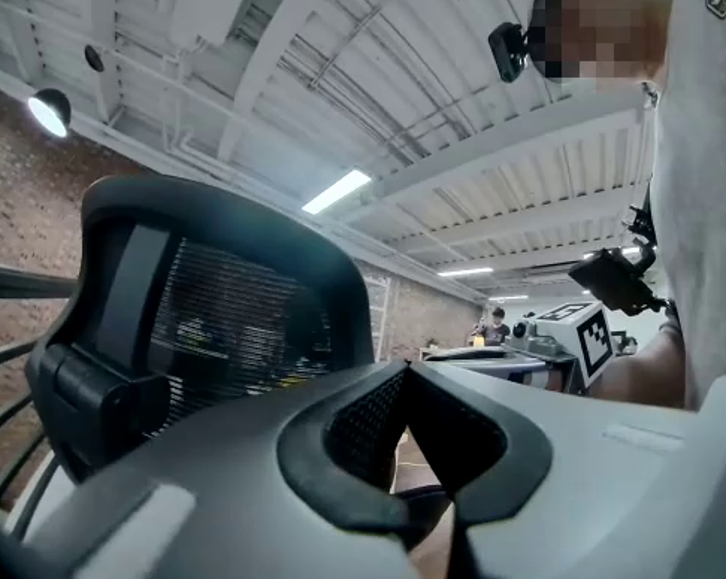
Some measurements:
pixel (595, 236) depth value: 2.71 m
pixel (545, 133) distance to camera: 1.16 m
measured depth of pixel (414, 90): 1.41 m
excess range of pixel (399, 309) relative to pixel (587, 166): 3.59 m
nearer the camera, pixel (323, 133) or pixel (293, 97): pixel (293, 97)
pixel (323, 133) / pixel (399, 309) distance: 3.89 m
